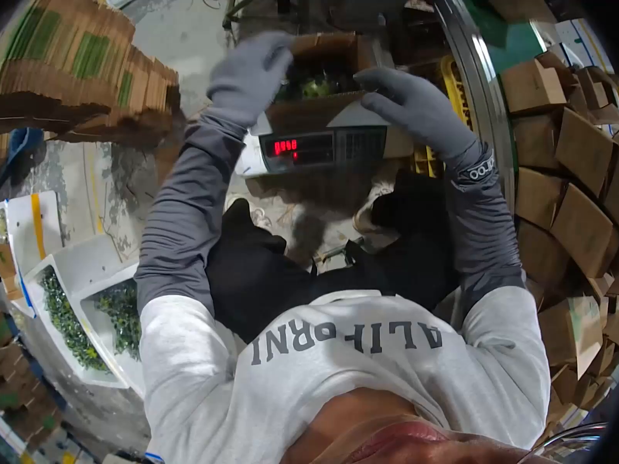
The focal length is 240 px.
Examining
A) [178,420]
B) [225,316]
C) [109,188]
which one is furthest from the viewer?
[109,188]

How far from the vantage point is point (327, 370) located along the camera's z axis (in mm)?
192

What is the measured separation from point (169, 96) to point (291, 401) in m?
0.79

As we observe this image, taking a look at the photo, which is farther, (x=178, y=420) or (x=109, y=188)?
(x=109, y=188)

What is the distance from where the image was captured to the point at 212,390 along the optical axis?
16.2 cm

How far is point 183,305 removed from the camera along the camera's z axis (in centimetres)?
21.2

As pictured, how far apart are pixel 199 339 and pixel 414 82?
35.7 centimetres

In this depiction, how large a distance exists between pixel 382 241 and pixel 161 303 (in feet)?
2.15

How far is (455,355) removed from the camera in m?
0.17

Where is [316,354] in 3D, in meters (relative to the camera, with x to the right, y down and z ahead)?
(0.008, 0.117, 0.208)

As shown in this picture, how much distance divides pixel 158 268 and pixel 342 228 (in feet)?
1.87

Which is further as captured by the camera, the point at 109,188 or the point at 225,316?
the point at 109,188

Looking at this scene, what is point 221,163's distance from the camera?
9.56 inches

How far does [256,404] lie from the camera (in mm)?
159

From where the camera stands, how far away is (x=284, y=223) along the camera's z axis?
0.71m

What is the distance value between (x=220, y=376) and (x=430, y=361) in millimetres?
198

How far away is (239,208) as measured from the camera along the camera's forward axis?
0.53 metres

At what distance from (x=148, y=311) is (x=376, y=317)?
24.2cm

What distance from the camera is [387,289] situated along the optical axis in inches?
14.92

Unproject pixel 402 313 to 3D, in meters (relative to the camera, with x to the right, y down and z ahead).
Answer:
(0.101, 0.085, 0.230)

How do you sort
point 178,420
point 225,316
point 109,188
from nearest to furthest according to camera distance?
point 178,420, point 225,316, point 109,188

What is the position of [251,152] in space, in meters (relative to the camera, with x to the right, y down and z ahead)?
(-0.141, -0.199, 0.554)
